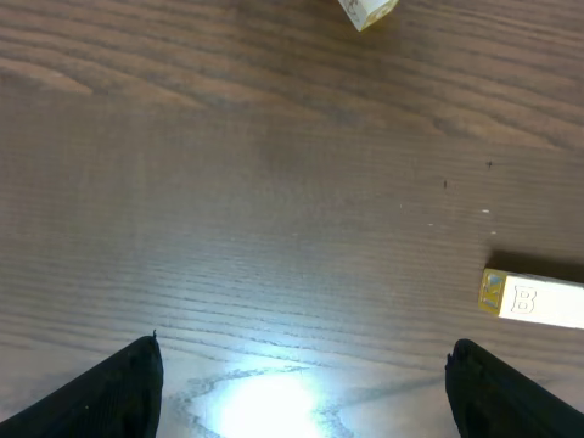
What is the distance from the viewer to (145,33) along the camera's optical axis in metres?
0.27

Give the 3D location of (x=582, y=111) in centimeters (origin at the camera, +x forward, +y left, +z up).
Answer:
(29.2, -22.3, 8.3)

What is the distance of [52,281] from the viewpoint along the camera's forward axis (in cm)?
27.8

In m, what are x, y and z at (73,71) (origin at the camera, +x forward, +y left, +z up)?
(0.271, 0.148, 0.100)

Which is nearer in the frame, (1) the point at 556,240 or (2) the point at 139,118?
(2) the point at 139,118

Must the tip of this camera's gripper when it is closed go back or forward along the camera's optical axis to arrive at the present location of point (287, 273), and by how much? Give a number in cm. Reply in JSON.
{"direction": "forward", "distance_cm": 19.2}

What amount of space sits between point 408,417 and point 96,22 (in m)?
0.36

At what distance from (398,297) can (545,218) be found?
130 mm

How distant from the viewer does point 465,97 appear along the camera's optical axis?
28.7 cm

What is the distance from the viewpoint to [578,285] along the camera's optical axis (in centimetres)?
26.8

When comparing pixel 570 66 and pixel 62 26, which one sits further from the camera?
pixel 570 66

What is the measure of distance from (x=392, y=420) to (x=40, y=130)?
0.33 meters

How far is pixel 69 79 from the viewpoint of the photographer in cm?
27.2

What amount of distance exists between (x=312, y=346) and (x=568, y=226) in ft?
0.72

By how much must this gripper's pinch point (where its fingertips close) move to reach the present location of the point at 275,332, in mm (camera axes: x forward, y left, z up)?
(194, 14, -49)

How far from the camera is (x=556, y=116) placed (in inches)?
11.47

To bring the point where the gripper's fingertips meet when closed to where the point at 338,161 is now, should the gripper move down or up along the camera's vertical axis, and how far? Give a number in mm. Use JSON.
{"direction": "up", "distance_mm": 76}

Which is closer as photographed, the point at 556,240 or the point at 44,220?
the point at 44,220

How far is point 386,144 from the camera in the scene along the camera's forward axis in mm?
286

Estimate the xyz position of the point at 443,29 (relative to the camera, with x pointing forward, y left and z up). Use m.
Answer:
(0.283, -0.111, 0.138)

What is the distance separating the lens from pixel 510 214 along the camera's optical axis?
0.29 meters

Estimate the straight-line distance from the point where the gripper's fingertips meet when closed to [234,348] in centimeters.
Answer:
20.7

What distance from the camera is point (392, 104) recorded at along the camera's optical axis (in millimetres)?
284

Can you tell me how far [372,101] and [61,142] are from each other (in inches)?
8.59

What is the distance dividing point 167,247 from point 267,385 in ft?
0.41
